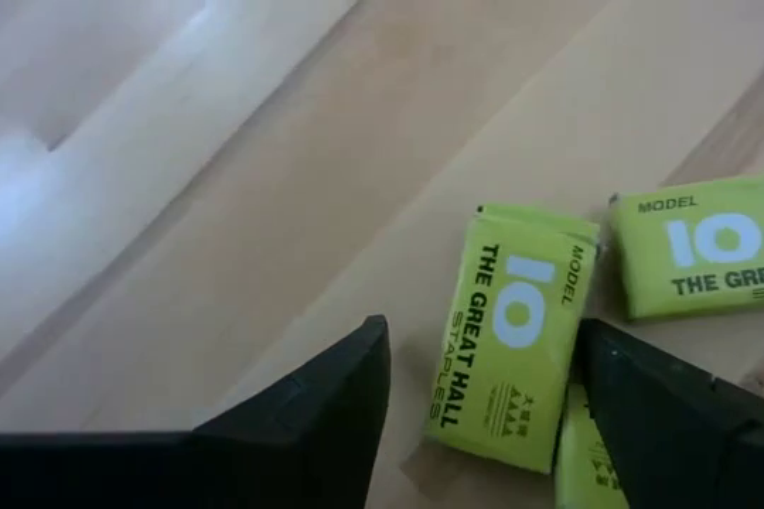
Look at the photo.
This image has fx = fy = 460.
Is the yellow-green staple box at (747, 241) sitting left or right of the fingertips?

Right.

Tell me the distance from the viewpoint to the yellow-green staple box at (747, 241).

~10.0 cm.

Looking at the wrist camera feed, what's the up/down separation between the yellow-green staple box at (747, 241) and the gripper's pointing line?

Up by 2.5 cm.

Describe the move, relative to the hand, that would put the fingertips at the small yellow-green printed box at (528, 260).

Right by 0.8 cm, up by 2.0 cm, back by 0.0 cm.

